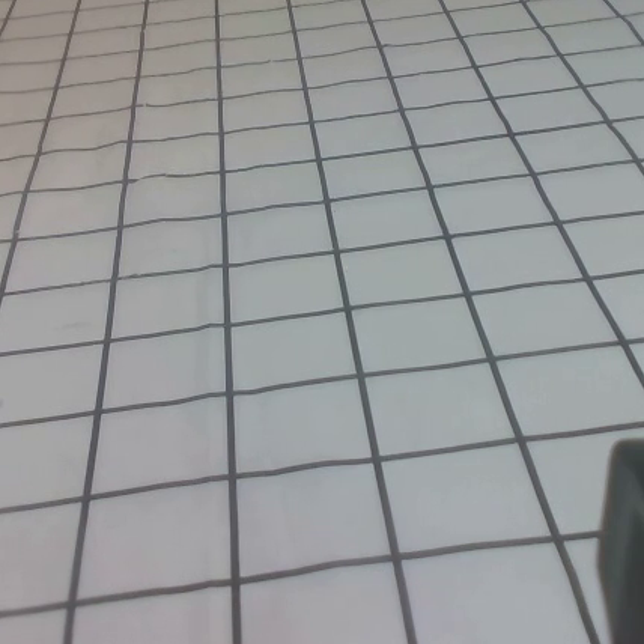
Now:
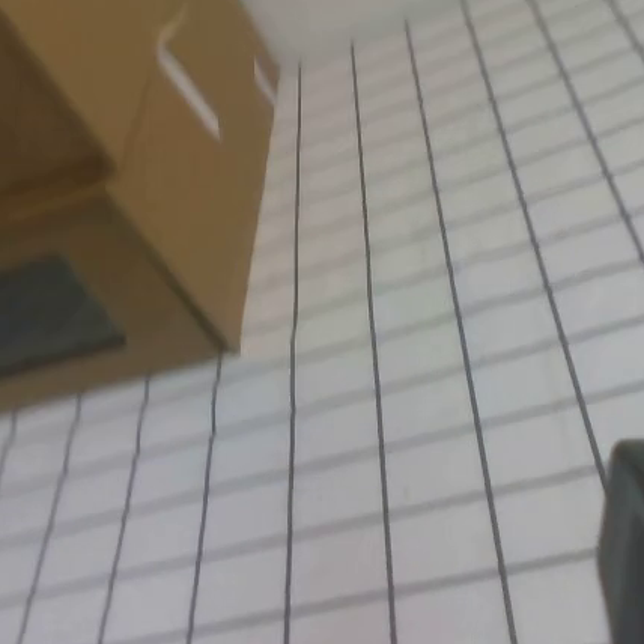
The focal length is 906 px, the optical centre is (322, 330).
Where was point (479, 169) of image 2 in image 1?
[185, 98]
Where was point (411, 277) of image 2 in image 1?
[80, 181]
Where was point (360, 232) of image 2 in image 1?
[37, 132]
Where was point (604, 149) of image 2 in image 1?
[314, 103]
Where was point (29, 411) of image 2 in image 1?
out of view
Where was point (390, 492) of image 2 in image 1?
out of view
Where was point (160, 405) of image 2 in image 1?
out of view
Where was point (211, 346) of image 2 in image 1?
out of view
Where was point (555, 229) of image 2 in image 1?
[248, 162]
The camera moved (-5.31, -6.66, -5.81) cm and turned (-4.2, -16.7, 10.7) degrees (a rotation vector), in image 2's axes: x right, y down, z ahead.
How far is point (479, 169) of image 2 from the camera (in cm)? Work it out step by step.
Match in image 1: (185, 98)
Lens distortion: small
Without the rotation = (185, 98) rotated by (4.2, 16.7, -10.7) degrees = (402, 33)
Parallax in y = 33 - 169 = -136 px
Pixels from centre = 33 - 330 = -297 px
Depth = (focal length * move down - pixels from centre * move ahead) / parallax = (906 * (-6.66) - (-297) * (-5.81)) / (-136) = (-6033.96 - 1725.57) / (-136) = -7759.53 / (-136) = 57.1 cm
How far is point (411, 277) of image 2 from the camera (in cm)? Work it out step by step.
Match in image 1: (80, 181)
Lens distortion: small
Without the rotation = (80, 181) rotated by (4.2, 16.7, -10.7) degrees = (318, 141)
Parallax in y = 141 - 277 = -136 px
Pixels from centre = 141 - 330 = -189 px
Depth = (focal length * move down - pixels from centre * move ahead) / parallax = (906 * (-6.66) - (-189) * (-5.81)) / (-136) = (-6033.96 - 1098.09) / (-136) = -7132.05 / (-136) = 52.4 cm
